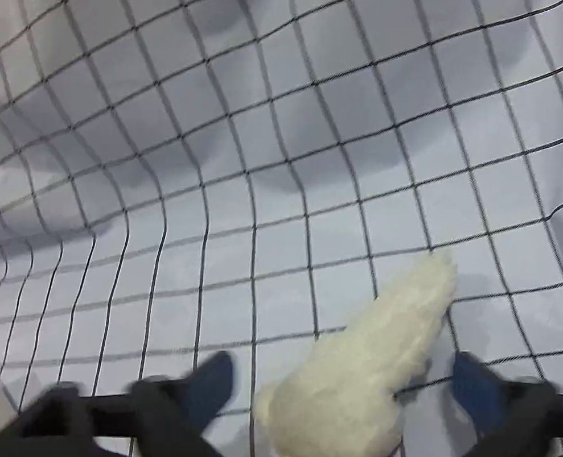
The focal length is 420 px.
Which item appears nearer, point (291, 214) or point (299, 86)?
point (299, 86)

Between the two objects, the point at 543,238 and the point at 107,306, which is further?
the point at 107,306

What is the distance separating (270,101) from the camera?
0.236 meters

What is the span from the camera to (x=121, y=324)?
0.848 ft

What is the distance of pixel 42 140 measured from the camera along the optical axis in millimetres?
245

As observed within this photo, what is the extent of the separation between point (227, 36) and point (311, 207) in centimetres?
11.3

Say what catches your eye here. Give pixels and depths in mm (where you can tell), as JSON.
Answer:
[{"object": "checked white cloth", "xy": [335, 136], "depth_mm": 231}, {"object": "fluffy white plush toy", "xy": [364, 381]}]

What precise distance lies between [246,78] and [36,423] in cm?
20.6

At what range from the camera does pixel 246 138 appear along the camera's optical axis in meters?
0.250

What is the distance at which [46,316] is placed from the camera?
0.916ft

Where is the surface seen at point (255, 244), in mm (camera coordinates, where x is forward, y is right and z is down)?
(266, -16, 10)

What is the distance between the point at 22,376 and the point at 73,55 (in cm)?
21.3

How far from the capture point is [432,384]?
18.2 cm

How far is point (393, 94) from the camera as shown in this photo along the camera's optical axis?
0.209m

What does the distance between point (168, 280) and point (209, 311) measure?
42 mm

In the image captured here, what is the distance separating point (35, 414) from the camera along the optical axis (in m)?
0.073

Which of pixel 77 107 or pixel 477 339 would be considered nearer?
pixel 477 339

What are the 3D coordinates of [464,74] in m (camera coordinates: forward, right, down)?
(0.197, 0.092, -0.083)
